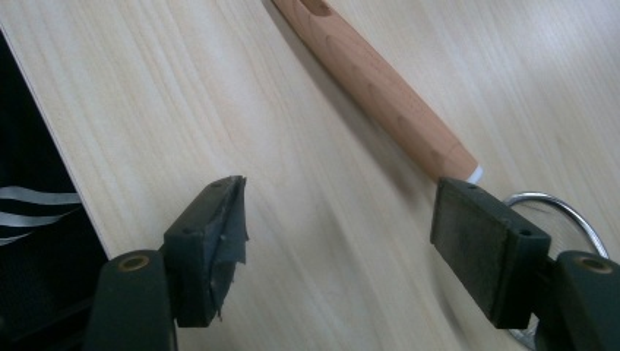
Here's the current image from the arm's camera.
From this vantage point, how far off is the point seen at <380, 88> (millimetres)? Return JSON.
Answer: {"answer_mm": 141}
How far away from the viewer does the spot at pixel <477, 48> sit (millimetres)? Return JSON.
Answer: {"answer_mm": 198}
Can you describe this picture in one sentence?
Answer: A dark two-fingered gripper is over a pale wood-grain table with a brown wooden rod and a round metal-rimmed object partly hidden behind one finger.
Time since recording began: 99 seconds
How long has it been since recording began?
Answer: It has been 99 seconds since recording began.
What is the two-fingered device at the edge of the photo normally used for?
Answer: It is used for grasping and holding objects.
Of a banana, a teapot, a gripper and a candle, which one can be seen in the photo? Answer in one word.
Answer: Gripper
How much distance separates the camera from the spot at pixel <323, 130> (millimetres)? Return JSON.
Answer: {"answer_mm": 145}
